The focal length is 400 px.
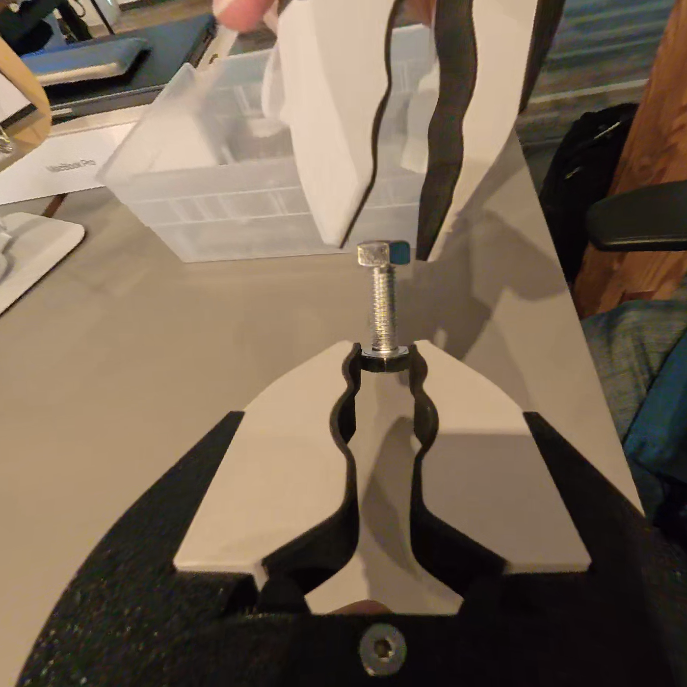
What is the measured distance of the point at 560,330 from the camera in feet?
0.919

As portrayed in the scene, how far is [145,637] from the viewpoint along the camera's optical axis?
54mm

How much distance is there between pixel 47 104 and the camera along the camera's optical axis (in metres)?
0.440

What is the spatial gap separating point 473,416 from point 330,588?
18.5 centimetres

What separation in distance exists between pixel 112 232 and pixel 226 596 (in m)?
0.543

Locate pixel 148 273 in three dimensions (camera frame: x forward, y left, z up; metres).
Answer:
(0.447, 0.197, 0.069)

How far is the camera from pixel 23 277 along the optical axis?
49.0cm

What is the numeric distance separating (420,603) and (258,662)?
7.72 inches

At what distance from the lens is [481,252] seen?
34.9 centimetres

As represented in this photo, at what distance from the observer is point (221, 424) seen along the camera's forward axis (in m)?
0.093

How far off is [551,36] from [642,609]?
16.2 cm

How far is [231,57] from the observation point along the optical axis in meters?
0.461

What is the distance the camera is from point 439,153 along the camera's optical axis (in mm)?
134

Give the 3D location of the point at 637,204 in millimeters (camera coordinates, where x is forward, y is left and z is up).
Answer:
(391, -309, 144)

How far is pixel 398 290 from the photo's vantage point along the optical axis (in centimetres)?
34.6

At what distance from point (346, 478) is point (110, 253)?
50.0cm

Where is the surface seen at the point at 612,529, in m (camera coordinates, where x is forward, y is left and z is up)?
(0.060, -0.046, -0.032)
